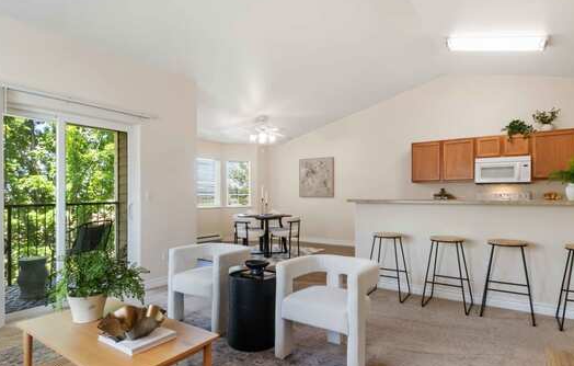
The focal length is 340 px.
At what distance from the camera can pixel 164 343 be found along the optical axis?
1632 mm

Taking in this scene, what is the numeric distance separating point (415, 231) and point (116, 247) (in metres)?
3.54

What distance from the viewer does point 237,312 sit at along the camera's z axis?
2474 mm

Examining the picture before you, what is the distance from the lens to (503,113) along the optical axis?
18.1 ft

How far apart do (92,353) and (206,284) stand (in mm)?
1218

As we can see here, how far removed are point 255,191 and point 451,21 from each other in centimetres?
591

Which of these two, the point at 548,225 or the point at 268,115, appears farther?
the point at 268,115

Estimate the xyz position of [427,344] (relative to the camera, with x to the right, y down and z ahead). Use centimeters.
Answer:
(109, 125, 256)

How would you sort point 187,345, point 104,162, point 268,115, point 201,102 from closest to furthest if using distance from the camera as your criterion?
point 187,345 < point 104,162 < point 201,102 < point 268,115

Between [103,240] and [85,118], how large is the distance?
1305mm

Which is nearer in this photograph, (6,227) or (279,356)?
(279,356)

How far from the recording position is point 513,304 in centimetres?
336

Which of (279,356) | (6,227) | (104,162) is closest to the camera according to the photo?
(279,356)

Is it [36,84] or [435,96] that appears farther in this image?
[435,96]

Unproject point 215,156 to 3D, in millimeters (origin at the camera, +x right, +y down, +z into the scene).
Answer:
(-1704, -630, 8243)

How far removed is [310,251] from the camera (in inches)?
254

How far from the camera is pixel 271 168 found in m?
8.74

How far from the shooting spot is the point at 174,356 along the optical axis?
150cm

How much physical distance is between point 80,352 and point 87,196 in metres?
2.58

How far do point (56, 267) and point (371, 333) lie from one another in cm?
303

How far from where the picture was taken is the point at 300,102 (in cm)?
617

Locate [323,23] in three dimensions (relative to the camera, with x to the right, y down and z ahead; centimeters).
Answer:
(41, -174, 379)

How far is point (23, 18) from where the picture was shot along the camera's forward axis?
313cm
